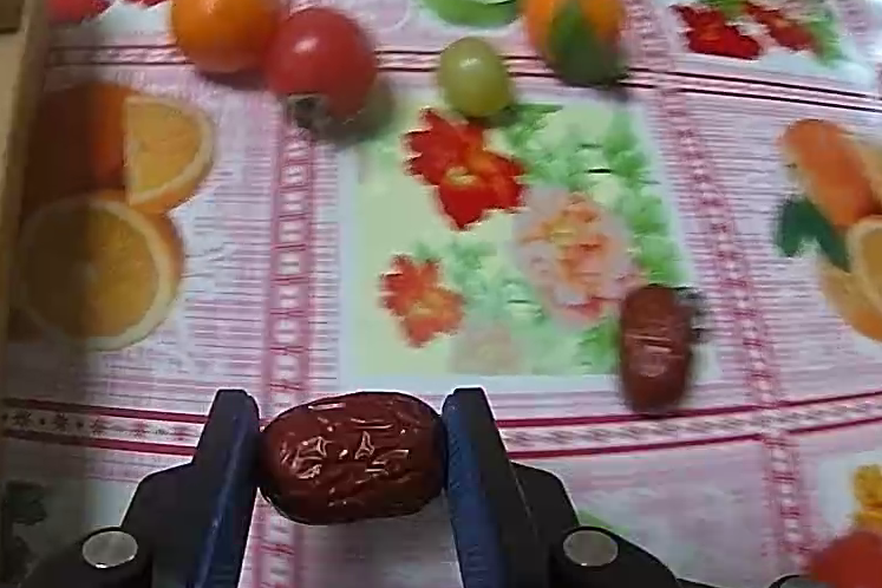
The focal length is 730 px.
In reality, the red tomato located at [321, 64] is 3.2 cm wide.
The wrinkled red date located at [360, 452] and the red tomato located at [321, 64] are 11.1 cm apart.
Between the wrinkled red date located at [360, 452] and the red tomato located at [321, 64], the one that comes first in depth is the wrinkled red date.
